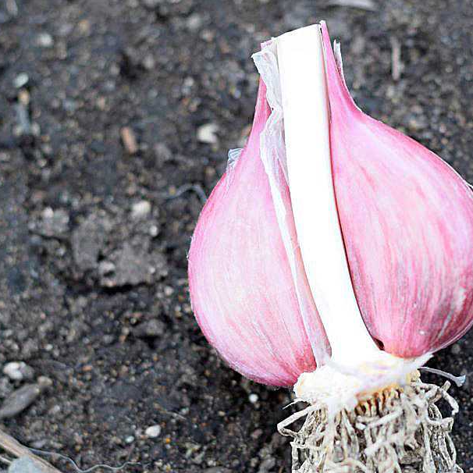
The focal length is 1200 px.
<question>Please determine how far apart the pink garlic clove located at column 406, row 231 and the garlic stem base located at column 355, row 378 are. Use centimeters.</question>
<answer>Estimated: 2.0 centimetres.</answer>
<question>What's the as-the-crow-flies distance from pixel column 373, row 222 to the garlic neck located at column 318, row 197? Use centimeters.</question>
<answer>It comes to 0.8 centimetres.</answer>
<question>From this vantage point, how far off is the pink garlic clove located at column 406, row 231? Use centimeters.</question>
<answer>About 15.4 centimetres.</answer>
